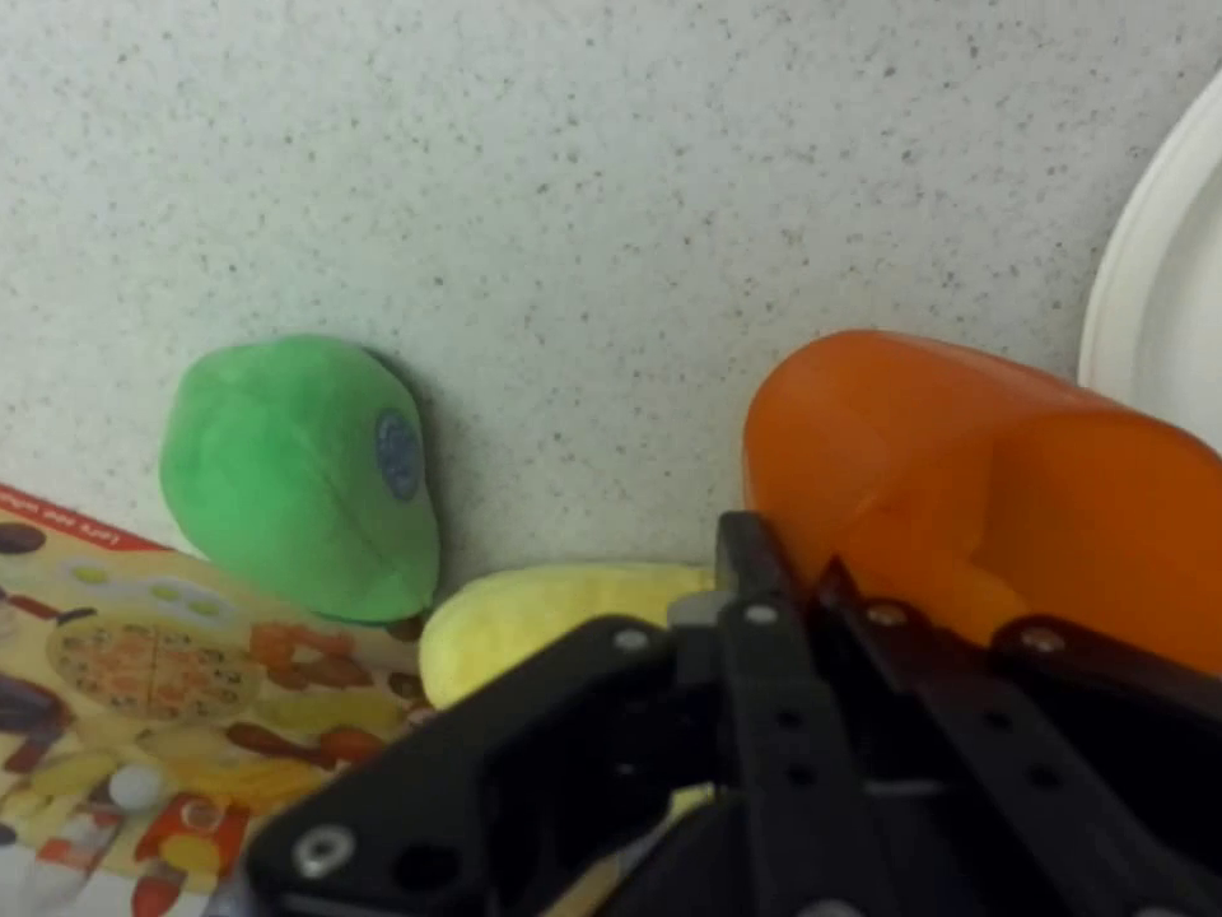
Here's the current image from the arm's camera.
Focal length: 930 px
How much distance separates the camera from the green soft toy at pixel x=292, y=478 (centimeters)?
20.9 cm.
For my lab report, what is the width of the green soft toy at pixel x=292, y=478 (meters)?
0.062 m.
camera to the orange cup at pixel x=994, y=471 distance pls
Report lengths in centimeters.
16.5 cm.
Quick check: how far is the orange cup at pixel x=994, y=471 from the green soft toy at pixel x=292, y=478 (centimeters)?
14.5 cm.
